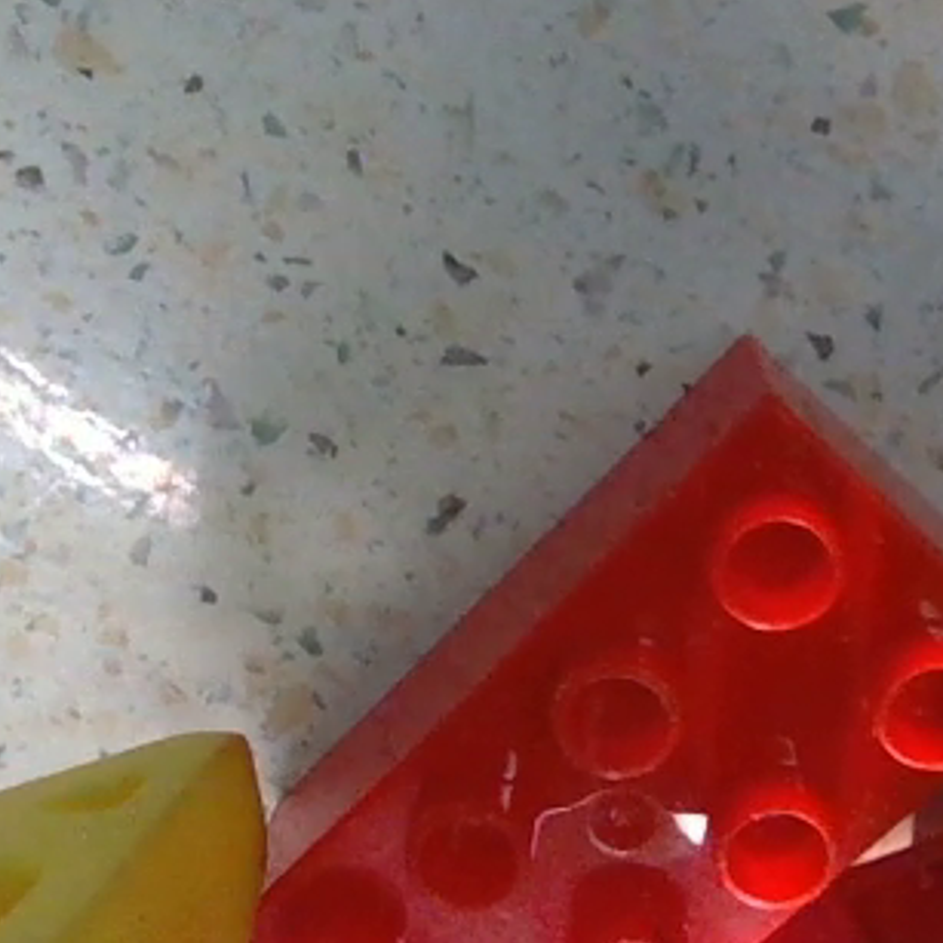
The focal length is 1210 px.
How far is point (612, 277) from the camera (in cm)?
10.0
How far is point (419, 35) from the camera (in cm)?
9.6
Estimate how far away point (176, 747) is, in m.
0.085
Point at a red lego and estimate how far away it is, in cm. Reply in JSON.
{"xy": [754, 649], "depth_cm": 8.6}
